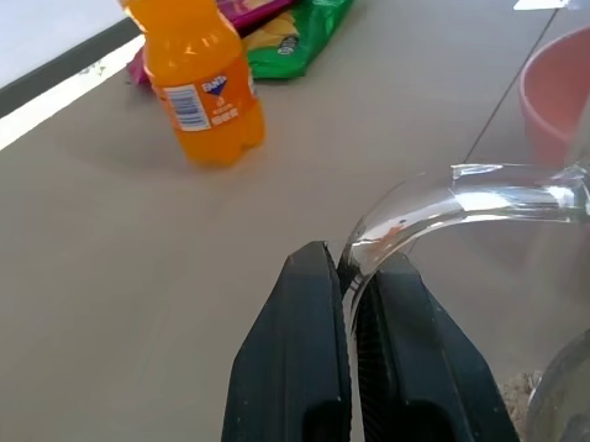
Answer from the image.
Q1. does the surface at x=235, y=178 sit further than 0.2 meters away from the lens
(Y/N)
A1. Y.

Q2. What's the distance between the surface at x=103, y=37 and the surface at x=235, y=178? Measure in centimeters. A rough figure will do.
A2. 46

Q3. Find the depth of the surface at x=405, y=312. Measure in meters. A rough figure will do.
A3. 0.07

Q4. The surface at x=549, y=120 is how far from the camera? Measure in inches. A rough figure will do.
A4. 9

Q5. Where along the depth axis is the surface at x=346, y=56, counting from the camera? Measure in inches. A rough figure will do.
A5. 17

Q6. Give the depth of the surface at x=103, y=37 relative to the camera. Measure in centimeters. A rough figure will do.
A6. 65

